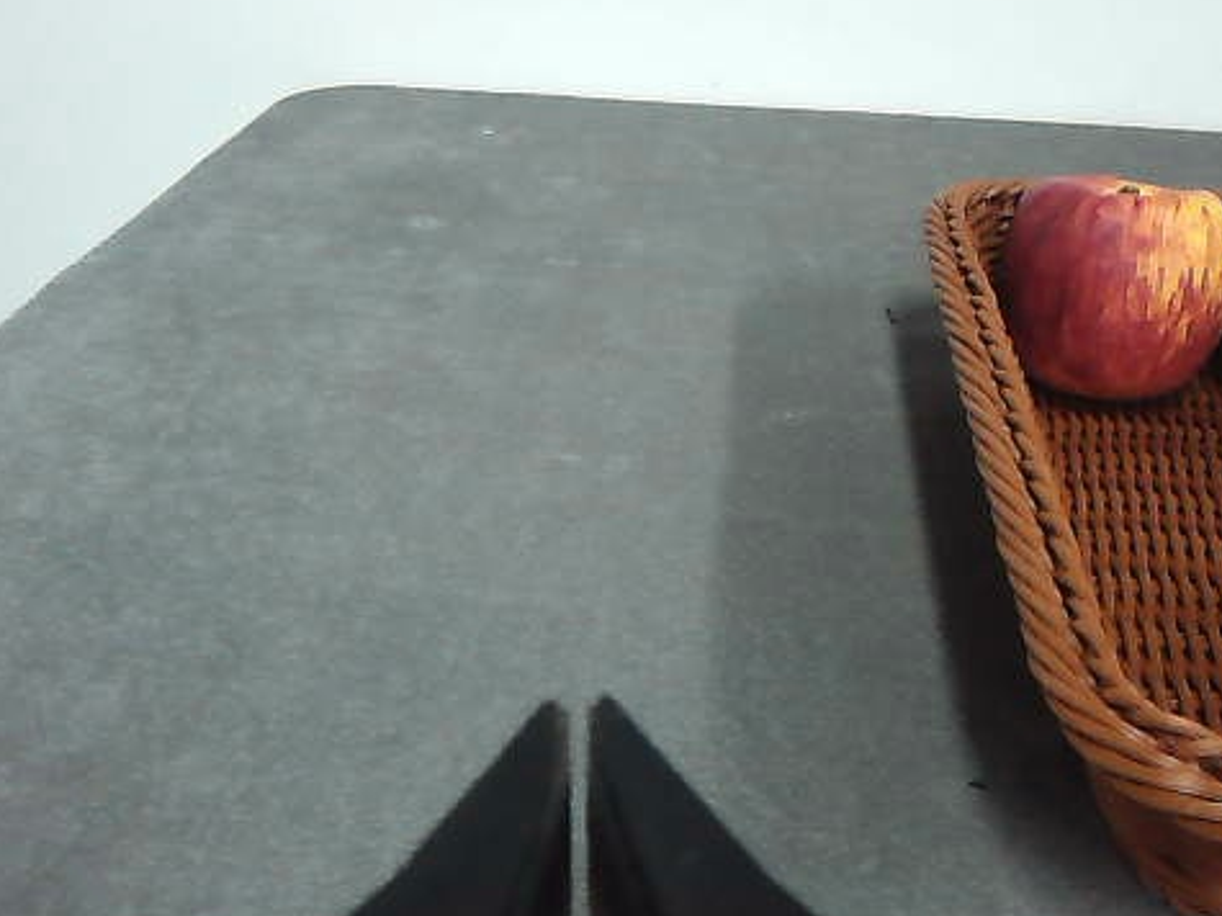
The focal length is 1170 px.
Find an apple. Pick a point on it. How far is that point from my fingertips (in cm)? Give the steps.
Where the fingertips would meet: pixel (589, 735), depth ≈ 12.3 cm
Apple: pixel (1117, 266), depth ≈ 35.5 cm
Ahead = object depth − fingertip depth = 35.5 − 12.3 = 23.2 cm
Right of the fingertips ≈ 16.2 cm
Down from the fingertips ≈ -8.7 cm
Total distance = √(ahead² + right² + down²) = √(23.2² + 16.2² + (-8.7)²) = 29.6 cm
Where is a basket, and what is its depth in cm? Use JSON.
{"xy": [1192, 582], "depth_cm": 31.4}
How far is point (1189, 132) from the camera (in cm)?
67.9
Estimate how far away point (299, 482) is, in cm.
36.1
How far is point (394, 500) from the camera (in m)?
0.354
